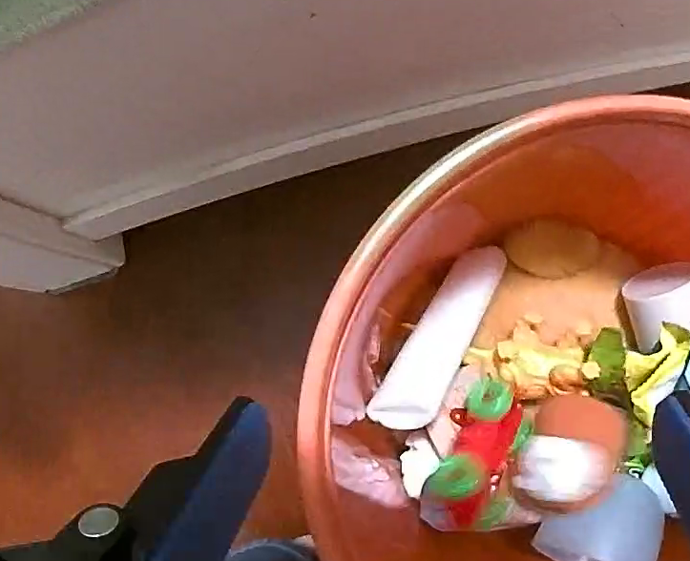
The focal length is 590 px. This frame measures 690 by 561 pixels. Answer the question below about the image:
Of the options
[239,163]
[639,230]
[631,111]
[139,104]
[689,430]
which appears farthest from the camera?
[239,163]

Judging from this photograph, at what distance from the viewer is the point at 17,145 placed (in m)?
0.250

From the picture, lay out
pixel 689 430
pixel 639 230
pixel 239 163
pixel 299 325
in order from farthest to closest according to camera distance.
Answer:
pixel 299 325 > pixel 239 163 > pixel 639 230 > pixel 689 430

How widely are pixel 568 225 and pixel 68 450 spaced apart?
449mm

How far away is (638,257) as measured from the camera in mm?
309

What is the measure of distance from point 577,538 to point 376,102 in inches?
9.94

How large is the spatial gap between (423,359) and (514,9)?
0.169m

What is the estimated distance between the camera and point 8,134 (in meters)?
0.237

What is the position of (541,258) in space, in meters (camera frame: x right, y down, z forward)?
(0.108, -0.012, 0.311)

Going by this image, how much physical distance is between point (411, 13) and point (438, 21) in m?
0.018

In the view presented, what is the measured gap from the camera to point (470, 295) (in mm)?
290

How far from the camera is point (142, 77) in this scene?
0.230 m

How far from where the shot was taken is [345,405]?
201mm

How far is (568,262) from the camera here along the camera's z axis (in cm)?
31.0

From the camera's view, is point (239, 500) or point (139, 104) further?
point (139, 104)

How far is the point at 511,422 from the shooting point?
0.277 m

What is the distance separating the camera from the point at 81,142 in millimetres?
272

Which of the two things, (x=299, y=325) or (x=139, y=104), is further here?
(x=299, y=325)

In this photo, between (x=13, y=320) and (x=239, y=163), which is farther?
(x=13, y=320)

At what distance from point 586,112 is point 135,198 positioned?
0.949 feet

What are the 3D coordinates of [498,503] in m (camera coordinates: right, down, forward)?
(0.071, 0.110, 0.265)

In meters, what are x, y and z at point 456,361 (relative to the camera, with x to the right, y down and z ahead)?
(0.053, 0.039, 0.278)

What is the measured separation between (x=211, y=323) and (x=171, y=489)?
1.258 feet
